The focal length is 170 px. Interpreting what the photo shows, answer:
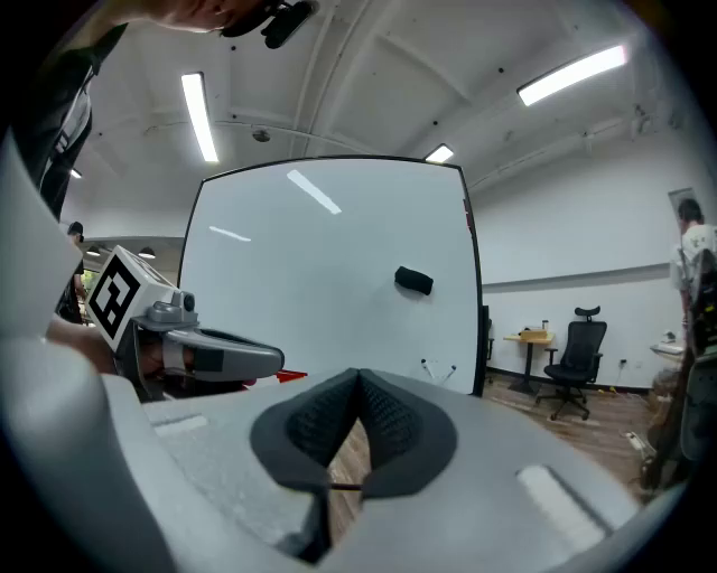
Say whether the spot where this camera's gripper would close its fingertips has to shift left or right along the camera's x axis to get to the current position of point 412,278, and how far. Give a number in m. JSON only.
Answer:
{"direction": "right", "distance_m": 0.161}

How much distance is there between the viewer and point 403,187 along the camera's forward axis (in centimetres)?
55.7

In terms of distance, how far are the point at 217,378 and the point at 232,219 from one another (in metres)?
0.668

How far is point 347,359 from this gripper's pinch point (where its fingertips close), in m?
0.425

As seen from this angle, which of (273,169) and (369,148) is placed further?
(369,148)

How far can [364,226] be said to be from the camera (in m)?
0.538

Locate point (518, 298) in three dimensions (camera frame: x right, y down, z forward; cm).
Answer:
(230.2, 19.9, 193.5)

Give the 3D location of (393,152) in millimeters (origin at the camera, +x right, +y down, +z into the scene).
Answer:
(527, -2071, 2233)

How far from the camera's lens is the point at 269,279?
519 mm

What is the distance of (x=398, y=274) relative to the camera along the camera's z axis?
48.5 cm

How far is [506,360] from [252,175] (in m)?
3.424

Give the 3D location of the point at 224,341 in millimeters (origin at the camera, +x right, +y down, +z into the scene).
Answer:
(-120, 51, 122)

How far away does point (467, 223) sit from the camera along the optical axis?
543 mm

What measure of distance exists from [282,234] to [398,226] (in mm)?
391

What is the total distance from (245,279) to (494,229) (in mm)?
3214

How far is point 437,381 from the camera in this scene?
0.467 m

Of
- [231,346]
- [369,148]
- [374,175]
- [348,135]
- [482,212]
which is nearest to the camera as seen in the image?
[231,346]

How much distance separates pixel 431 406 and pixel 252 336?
1.968ft

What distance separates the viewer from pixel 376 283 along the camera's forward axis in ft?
1.698

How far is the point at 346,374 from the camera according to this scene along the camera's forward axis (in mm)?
101

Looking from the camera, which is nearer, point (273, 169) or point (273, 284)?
point (273, 284)

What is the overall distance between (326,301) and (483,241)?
3.013 metres

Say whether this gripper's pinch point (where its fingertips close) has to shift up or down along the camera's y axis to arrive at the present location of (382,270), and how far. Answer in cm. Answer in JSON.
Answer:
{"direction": "up", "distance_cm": 9.8}

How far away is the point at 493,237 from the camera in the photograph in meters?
2.274

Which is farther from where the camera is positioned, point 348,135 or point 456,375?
point 348,135

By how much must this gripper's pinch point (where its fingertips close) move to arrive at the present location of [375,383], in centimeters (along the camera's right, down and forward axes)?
(1.6, 0.5, -1.6)

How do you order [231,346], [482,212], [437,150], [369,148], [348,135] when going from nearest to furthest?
[231,346], [437,150], [348,135], [369,148], [482,212]
